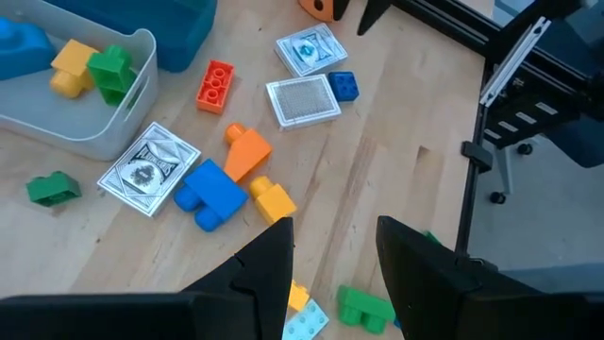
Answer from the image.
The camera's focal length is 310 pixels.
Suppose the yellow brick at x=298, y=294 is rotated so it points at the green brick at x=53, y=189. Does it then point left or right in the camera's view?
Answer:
Left
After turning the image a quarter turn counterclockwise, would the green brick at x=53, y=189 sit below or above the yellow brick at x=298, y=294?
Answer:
Below
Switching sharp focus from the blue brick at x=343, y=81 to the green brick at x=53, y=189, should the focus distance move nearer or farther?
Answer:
Nearer
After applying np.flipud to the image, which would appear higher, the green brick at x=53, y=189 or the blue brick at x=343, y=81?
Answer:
The green brick
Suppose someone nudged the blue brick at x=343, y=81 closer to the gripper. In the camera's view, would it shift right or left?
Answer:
Left
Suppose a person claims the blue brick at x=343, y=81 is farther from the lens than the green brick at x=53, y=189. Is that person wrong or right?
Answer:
Right
